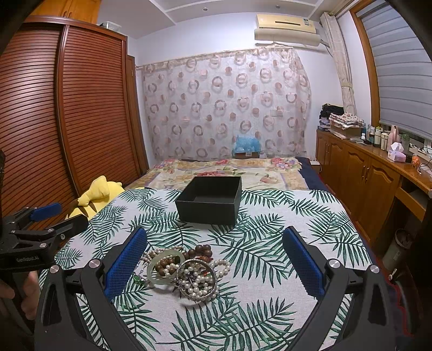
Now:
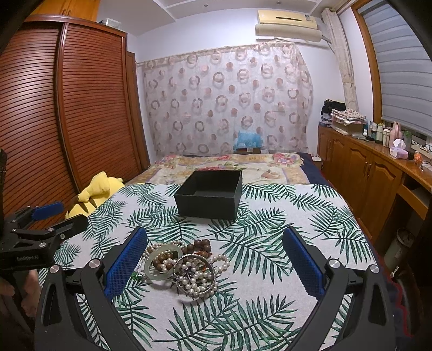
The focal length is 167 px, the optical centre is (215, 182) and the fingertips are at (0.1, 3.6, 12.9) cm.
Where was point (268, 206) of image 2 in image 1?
[267, 211]
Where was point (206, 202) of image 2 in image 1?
[207, 208]
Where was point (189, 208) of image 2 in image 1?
[189, 214]
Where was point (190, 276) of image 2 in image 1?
[192, 280]
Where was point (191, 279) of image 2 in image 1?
[193, 283]
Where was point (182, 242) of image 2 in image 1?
[184, 247]
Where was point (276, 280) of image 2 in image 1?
[276, 284]
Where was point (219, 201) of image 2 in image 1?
[219, 207]
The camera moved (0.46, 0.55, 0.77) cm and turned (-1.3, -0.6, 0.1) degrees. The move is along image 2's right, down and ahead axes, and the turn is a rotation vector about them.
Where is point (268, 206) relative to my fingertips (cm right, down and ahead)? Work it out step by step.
In image 1: (267, 211)
Lens distortion: small
Without the rotation = (267, 211) rotated by (1.3, 0.6, -0.1) degrees = (269, 207)
Disparity in x = 269 - 268 = 1 px, too small to triangulate
Depth by eye ≈ 36.1 cm
Right of the camera ≈ 12.1 cm
Down from the camera ≈ 5.4 cm
Offset = (right, down, depth) - fingertips = (12.1, 5.4, 36.1) - (0.1, 3.6, 12.9) = (12.0, 1.8, 23.2) cm
Is that point where the fingertips would close? no
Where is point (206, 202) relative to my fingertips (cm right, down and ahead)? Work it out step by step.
In image 1: (207, 208)
Lens distortion: small
Without the rotation = (207, 208) rotated by (1.3, 0.6, -0.1) degrees = (209, 204)
Disparity in x = 209 - 206 = 3 px, too small to triangulate
Depth by eye ≈ 32.6 cm
Right of the camera ≈ -1.6 cm
Down from the camera ≈ 4.0 cm
Offset = (right, down, depth) - fingertips = (-1.6, 4.0, 32.6) - (0.1, 3.6, 12.9) = (-1.7, 0.4, 19.7) cm
Is that point where the fingertips would close? no
